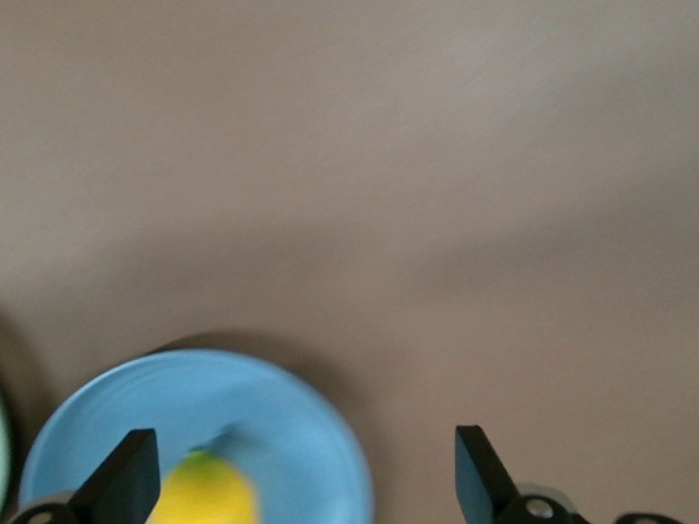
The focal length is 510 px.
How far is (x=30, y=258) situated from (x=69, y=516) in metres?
0.237

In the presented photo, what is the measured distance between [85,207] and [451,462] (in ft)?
0.901

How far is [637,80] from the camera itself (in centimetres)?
28.8

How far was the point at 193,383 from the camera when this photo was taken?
304 mm

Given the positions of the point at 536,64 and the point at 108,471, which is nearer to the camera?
the point at 108,471

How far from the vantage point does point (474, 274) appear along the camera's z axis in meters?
0.306

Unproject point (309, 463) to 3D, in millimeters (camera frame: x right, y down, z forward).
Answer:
(-25, 125, 314)

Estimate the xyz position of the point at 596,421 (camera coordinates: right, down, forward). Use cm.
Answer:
(15.8, 10.2, 32.6)

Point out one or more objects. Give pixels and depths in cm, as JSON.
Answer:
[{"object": "lemon", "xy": [202, 509], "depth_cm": 27.8}, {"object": "blue plate", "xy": [314, 458], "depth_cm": 31.3}]

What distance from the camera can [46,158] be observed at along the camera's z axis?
0.931 feet

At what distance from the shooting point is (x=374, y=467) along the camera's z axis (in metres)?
0.326

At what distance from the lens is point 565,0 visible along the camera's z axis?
0.279 meters

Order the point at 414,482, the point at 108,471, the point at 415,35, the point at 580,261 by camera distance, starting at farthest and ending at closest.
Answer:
the point at 414,482
the point at 580,261
the point at 415,35
the point at 108,471

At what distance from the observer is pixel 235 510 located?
0.287m

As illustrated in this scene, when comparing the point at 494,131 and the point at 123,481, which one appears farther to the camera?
the point at 494,131

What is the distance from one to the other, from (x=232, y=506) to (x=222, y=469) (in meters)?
0.022

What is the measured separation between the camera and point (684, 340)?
0.318 metres

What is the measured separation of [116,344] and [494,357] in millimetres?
232
